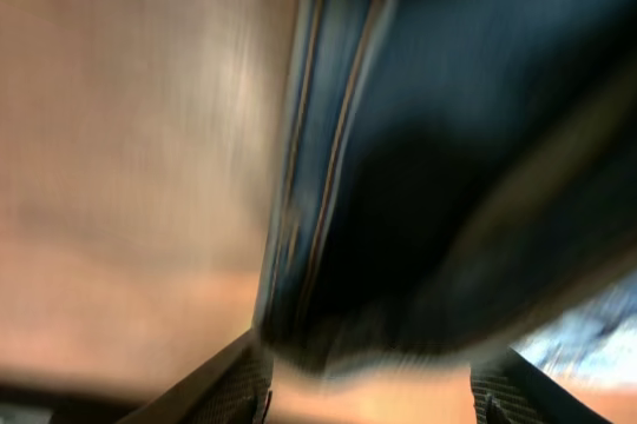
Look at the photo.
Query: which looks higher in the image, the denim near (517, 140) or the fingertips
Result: the denim near (517, 140)
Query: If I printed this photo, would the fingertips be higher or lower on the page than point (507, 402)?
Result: higher
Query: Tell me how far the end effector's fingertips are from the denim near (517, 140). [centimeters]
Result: 6.1
